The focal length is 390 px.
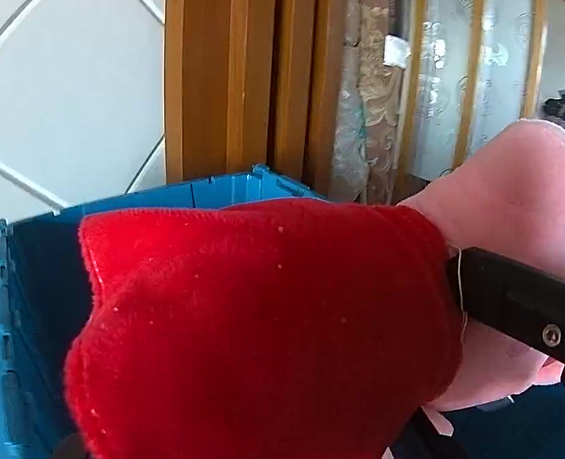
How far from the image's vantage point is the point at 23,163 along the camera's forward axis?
1.896 feet

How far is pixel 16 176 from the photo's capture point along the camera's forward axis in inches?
22.57

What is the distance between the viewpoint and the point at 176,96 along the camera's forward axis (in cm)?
70.6

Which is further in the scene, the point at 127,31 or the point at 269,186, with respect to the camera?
the point at 127,31

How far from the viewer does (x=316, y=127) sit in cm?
85.0

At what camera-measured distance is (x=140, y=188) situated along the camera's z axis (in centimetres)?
79.3

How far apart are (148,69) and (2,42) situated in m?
0.324

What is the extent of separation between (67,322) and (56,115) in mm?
378

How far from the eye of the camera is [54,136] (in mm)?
617

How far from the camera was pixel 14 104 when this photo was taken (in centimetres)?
53.0

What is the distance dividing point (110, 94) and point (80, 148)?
123 millimetres

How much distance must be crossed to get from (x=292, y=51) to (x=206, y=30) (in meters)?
0.172

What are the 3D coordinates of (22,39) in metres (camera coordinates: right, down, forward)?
(-0.424, -0.347, 0.500)

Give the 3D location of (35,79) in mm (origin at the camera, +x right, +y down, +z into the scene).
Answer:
(-418, -281, 548)

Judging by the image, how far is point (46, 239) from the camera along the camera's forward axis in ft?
1.463

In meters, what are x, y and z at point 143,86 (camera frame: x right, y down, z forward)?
(-0.282, -0.309, 0.744)

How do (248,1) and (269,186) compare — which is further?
(248,1)

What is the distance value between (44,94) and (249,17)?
1.282ft

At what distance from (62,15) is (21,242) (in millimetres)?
427

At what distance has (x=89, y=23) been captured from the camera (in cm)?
59.4
